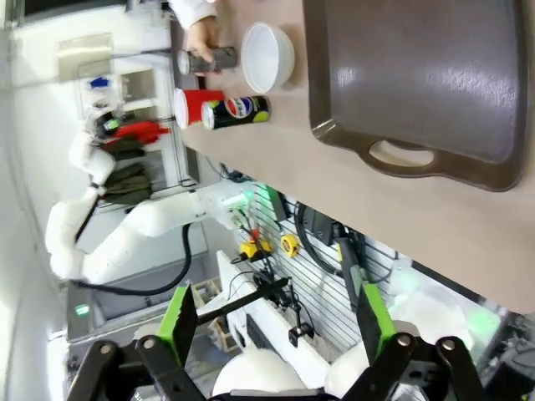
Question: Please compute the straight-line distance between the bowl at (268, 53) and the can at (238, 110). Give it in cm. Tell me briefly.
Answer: The distance is about 11.6 centimetres.

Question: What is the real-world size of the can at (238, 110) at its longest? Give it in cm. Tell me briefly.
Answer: around 12.2 centimetres

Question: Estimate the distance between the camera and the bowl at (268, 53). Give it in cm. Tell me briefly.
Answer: Its depth is about 48.4 centimetres.

